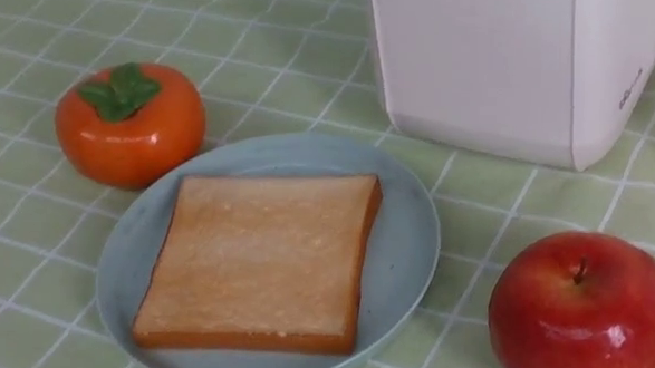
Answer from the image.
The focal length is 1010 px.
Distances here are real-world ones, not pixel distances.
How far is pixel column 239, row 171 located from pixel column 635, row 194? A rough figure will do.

9 in.

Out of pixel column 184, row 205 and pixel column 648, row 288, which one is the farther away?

Pixel column 184, row 205.

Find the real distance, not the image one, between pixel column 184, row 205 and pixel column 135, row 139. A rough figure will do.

2 in.

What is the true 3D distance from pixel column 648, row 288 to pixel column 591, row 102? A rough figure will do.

5 in.

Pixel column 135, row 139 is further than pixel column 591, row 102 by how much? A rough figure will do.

3 in.

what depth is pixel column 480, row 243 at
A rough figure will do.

21 in.

